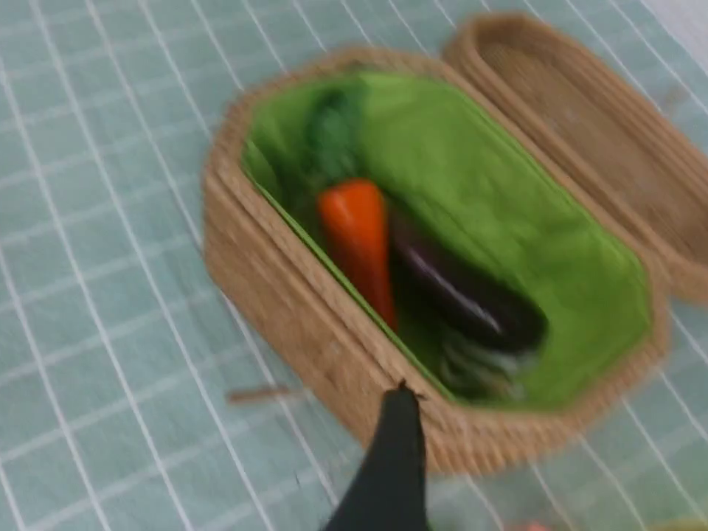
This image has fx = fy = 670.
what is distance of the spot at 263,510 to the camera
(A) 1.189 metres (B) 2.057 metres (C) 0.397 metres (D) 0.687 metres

(C)

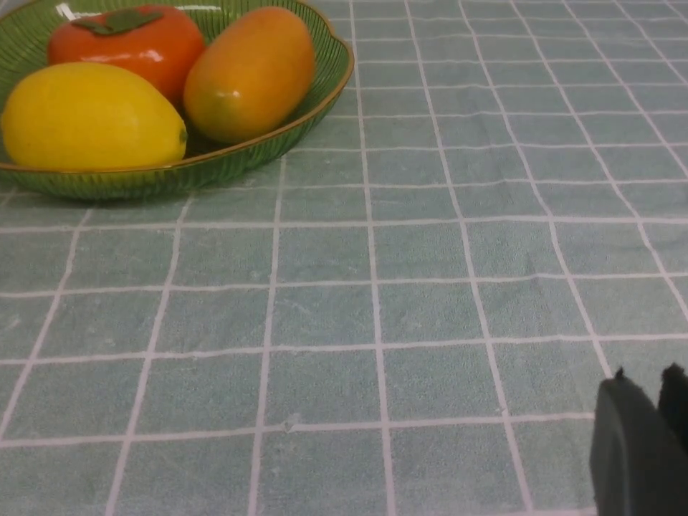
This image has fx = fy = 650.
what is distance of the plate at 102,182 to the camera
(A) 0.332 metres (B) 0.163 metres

(A)

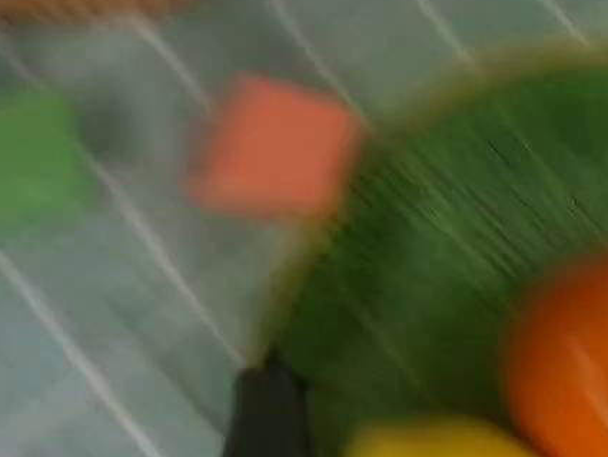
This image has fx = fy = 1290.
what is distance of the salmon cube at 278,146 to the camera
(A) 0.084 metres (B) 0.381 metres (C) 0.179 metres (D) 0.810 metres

(B)

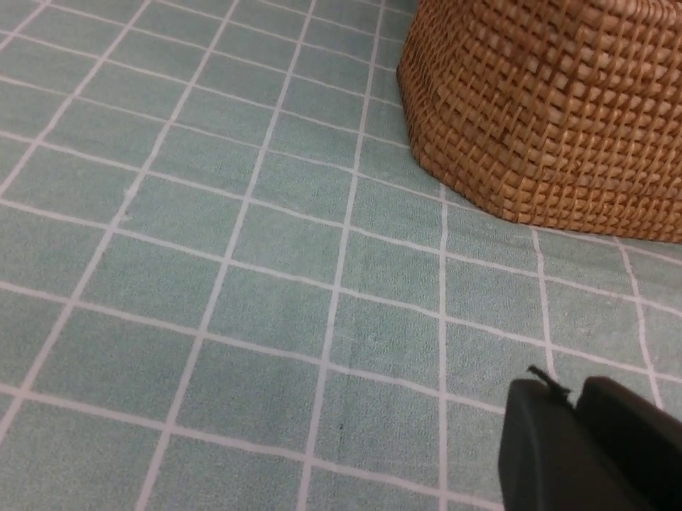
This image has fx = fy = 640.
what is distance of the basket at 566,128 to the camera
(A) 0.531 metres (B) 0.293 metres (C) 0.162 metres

(B)

